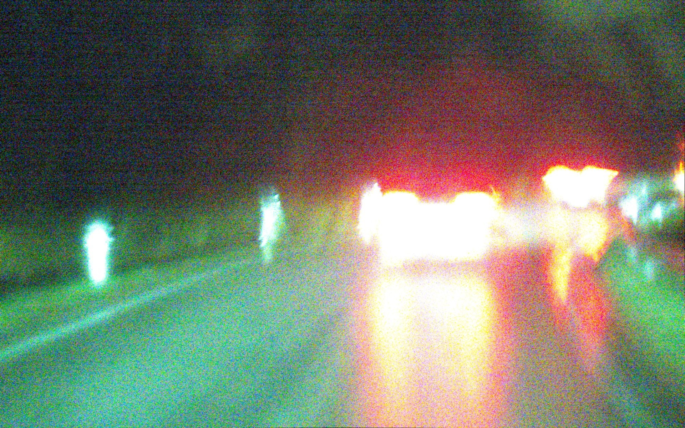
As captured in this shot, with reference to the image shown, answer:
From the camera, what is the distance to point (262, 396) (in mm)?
8330

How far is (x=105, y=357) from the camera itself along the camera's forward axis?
9.95 metres

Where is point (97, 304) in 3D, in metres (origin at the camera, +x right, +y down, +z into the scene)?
(-2.74, 1.07, 13.80)

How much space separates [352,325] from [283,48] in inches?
1215

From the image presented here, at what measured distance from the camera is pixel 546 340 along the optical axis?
36.8 feet

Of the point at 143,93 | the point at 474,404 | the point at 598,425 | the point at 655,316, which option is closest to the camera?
the point at 598,425

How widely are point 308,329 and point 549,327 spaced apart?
8.83 ft

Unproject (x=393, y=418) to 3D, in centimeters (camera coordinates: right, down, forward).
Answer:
(33, 129, 761)

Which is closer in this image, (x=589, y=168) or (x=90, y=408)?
(x=90, y=408)

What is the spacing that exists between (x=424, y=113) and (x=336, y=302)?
107ft

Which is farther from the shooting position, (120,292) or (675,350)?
(120,292)

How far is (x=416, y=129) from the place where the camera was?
150ft

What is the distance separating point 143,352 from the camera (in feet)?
33.8

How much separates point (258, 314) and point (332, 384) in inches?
164

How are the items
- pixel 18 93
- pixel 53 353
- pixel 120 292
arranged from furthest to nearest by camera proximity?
pixel 18 93 > pixel 120 292 > pixel 53 353

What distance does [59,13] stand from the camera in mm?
23978

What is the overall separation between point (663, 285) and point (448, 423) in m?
7.91

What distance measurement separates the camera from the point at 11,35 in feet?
90.2

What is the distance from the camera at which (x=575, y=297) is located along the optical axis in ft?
48.6

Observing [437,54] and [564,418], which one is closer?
[564,418]

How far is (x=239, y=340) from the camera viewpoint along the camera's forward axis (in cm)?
1127

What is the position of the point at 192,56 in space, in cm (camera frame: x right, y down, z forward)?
(-363, -373, 2998)

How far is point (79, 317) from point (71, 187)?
13.1 m
